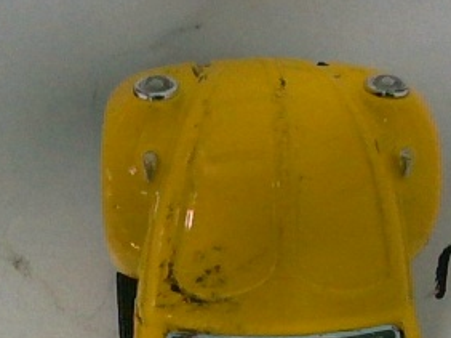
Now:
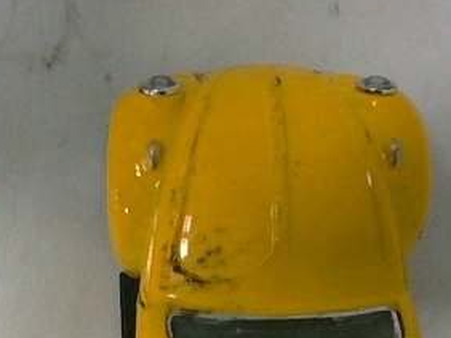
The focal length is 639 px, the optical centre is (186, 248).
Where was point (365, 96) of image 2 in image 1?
moved
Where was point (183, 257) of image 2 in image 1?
moved
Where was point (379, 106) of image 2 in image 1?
moved
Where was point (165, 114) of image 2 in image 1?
moved
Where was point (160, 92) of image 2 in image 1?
moved
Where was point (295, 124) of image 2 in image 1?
moved
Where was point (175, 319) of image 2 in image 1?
moved
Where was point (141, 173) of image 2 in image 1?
moved
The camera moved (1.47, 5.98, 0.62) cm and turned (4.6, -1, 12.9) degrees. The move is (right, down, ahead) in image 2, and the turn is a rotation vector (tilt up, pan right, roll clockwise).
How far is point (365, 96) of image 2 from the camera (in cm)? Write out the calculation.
Same point in image 1: it moved, so can't triangulate
Depth: about 8.6 cm
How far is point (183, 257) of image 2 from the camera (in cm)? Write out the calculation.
Same point in image 1: it moved, so can't triangulate
Depth: about 7.9 cm
